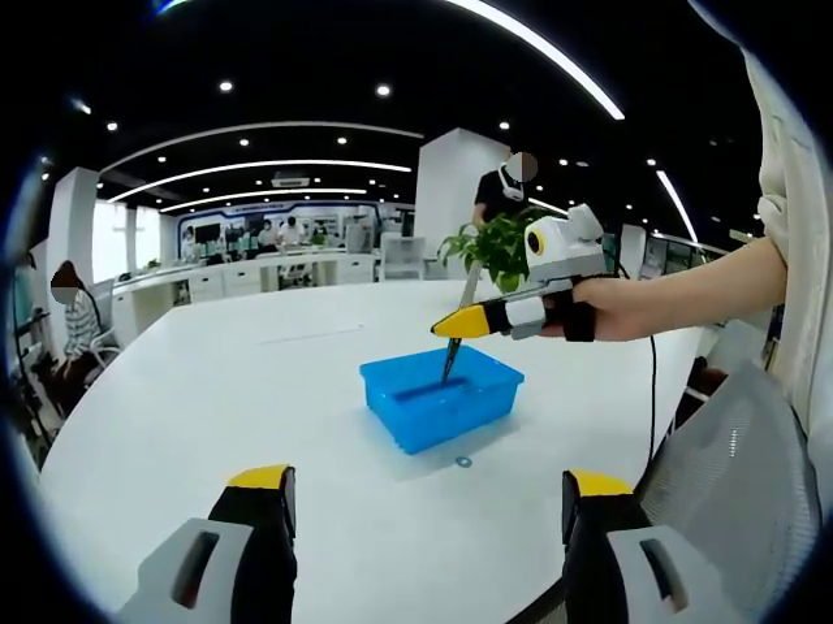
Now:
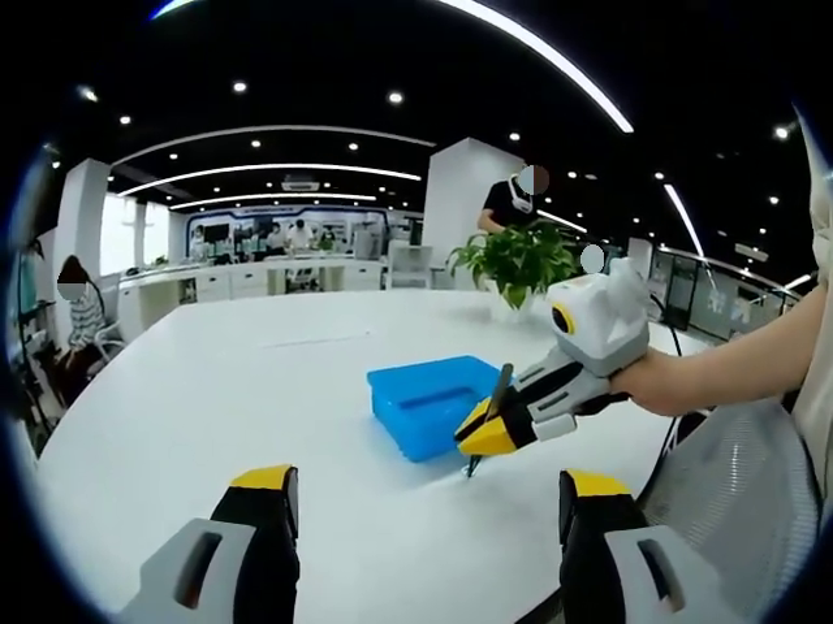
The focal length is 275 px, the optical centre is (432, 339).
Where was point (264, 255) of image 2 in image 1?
[256, 253]
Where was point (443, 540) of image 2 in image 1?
[440, 531]
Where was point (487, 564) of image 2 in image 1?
[486, 555]
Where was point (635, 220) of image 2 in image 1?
[628, 206]
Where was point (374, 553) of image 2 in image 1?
[372, 546]
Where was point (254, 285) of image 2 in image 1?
[247, 283]
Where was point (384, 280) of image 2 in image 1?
[377, 272]
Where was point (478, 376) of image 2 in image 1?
[473, 365]
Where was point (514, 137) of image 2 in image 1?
[504, 126]
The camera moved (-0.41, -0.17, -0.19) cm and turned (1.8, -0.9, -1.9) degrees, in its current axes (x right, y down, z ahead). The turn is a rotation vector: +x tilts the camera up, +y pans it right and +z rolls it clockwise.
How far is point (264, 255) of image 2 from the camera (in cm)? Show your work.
Same point in image 1: (256, 253)
Lens distortion: too large to triangulate
Depth by eye: about 447.0 cm
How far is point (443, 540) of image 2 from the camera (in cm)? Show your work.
Same point in image 1: (440, 531)
Lens distortion: too large to triangulate
Depth by eye: about 17.3 cm
